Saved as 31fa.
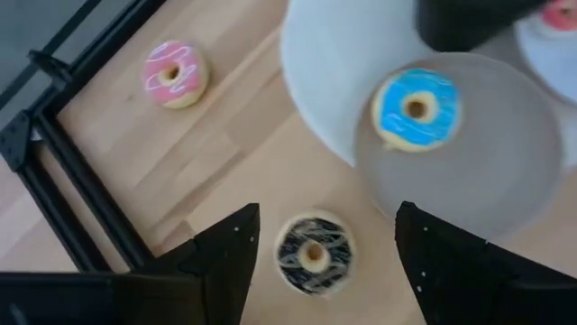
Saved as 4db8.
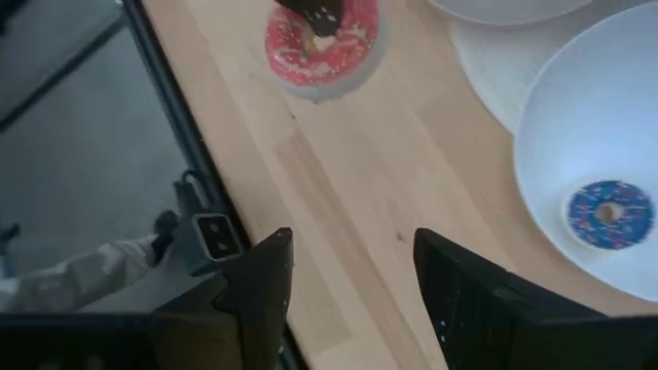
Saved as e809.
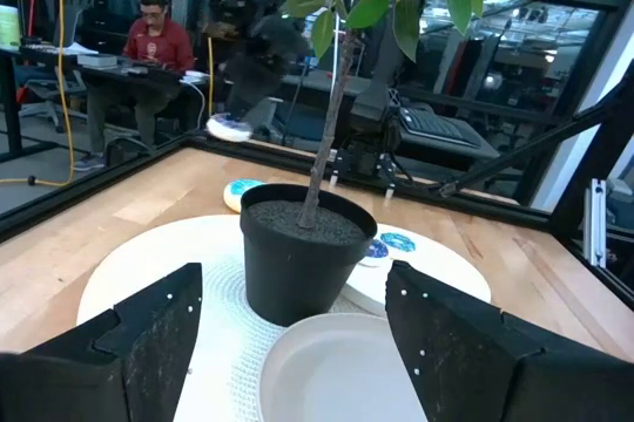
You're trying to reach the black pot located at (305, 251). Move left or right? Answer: Right.
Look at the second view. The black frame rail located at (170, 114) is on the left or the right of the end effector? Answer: Left.
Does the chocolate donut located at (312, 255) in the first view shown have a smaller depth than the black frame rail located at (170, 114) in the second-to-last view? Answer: Yep.
